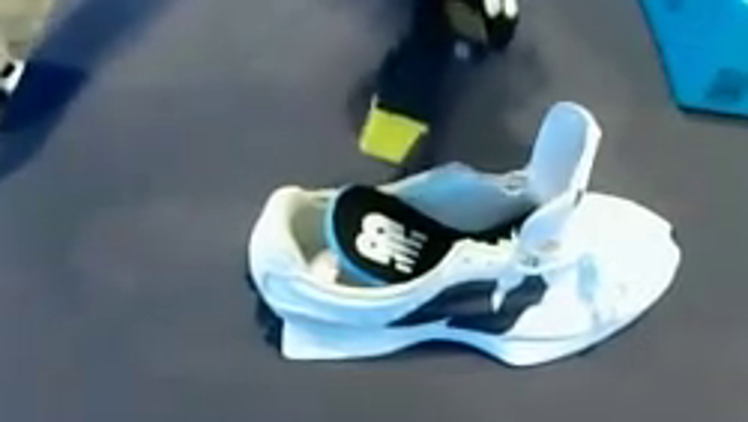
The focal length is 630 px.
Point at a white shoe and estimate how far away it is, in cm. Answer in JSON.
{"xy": [522, 267], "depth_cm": 36.0}
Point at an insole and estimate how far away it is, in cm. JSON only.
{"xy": [387, 240], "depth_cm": 36.2}
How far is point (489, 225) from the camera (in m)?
0.397
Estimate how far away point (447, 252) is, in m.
0.382
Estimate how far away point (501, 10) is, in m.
0.225
